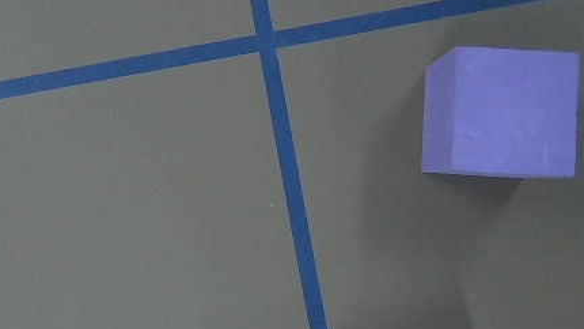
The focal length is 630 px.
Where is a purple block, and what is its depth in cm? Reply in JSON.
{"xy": [500, 110], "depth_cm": 29.9}
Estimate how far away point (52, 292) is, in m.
0.361
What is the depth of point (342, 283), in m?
0.363
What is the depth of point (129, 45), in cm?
36.1
